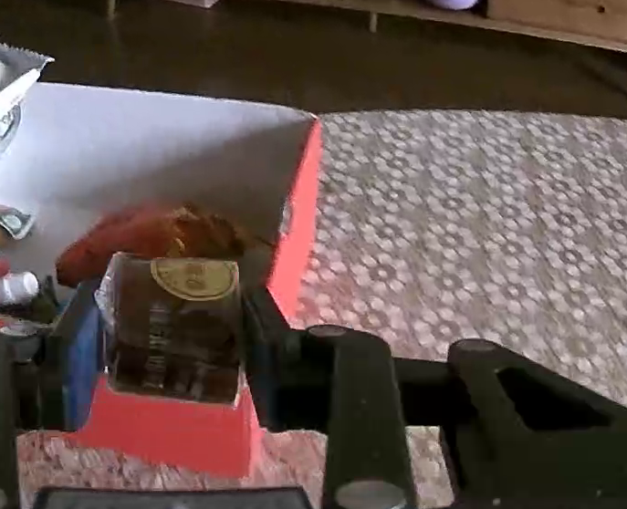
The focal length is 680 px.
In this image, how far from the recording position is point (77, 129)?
0.475 m

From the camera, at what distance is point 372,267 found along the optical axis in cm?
49.6

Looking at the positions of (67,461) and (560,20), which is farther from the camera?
(560,20)

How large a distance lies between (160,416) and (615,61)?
1.894 meters

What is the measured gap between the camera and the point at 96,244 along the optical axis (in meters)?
0.424

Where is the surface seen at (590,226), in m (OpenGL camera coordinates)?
(0.232, 0.015, -0.539)

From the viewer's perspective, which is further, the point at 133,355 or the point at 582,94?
the point at 582,94

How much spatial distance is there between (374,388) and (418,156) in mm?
534

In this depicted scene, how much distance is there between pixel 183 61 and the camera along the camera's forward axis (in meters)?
1.755

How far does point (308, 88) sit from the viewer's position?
5.491ft

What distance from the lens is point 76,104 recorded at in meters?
0.463

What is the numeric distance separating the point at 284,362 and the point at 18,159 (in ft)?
1.517

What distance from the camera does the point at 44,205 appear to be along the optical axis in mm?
518

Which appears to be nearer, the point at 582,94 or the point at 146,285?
the point at 146,285

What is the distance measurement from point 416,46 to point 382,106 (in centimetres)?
33.9

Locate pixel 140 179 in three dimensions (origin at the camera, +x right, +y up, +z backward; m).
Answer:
(-0.128, 0.055, -0.493)

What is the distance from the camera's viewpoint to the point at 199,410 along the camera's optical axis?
31.7 centimetres
